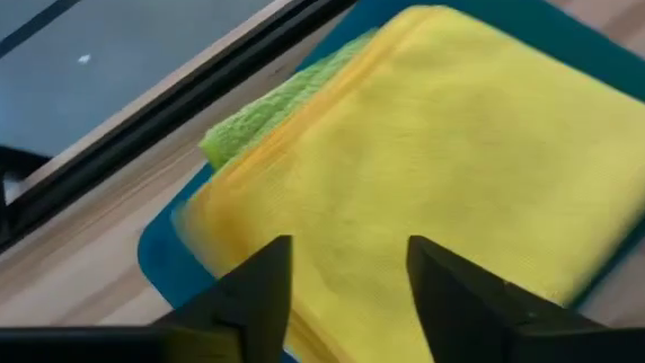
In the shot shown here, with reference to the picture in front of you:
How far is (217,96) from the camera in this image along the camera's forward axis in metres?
0.291

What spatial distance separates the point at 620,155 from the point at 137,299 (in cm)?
31.2

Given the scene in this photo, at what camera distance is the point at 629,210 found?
0.163m

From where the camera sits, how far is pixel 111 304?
0.270 meters

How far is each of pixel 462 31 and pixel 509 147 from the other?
0.236 ft

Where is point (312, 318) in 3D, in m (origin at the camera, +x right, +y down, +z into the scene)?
(-0.005, 0.067, 0.176)

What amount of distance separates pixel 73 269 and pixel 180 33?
1225mm

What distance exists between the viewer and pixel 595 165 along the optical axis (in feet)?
0.560

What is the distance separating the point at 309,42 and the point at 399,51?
0.102 m

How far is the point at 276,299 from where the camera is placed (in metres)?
0.080

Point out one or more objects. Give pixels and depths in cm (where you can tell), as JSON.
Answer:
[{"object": "folded yellow microfiber towel", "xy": [456, 176]}, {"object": "lime green towel", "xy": [265, 114], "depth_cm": 22.8}]

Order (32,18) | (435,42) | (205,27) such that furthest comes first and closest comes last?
(32,18), (205,27), (435,42)

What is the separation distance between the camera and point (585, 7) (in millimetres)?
255

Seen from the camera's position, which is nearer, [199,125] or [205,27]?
[199,125]

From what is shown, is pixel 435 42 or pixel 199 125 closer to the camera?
pixel 435 42

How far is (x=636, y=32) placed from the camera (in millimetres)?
245

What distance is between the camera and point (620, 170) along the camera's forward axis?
168 millimetres

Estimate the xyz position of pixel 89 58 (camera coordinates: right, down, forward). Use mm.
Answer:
(-852, -452, 1337)
